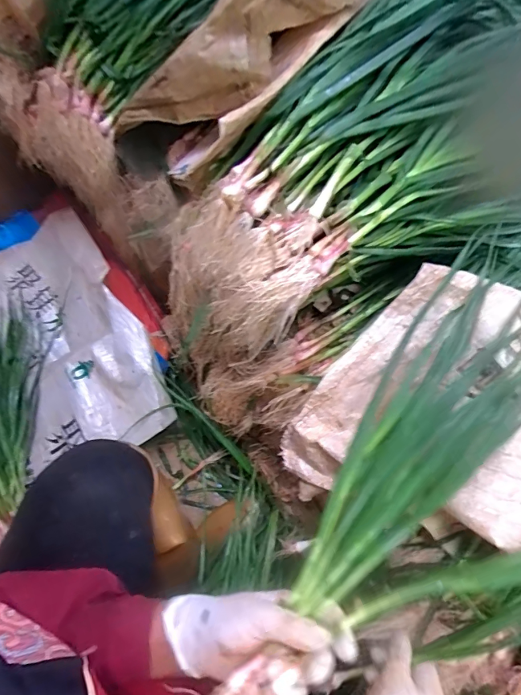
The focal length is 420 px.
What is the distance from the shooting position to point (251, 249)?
19.67 inches

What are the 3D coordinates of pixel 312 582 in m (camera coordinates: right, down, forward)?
(0.045, 0.198, 0.329)

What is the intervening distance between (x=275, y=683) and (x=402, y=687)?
0.561ft

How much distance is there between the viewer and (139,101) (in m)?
0.617

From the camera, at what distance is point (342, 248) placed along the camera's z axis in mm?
488

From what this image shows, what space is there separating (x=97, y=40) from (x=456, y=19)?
510 millimetres

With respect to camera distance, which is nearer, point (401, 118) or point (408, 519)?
point (408, 519)

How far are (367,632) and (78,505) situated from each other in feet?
1.135

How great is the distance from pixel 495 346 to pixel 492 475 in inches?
6.85

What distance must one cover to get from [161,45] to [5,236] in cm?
55.2

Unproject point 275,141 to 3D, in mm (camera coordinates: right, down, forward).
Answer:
(20, -244, 531)

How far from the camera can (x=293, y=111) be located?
53.2cm

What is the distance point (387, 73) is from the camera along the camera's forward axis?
547mm

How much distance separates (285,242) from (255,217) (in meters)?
0.048

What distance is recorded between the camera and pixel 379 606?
11.89 inches

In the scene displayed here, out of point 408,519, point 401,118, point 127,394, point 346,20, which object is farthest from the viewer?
point 127,394

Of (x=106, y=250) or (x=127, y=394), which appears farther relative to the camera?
(x=106, y=250)

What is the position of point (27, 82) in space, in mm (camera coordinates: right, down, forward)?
(-378, -427, 756)

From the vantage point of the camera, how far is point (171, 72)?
22.58 inches

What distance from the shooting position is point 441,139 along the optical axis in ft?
1.768

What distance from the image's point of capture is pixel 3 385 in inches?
35.10

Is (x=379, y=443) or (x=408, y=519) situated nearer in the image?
(x=408, y=519)

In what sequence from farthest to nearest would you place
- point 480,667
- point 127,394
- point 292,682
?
point 127,394, point 480,667, point 292,682
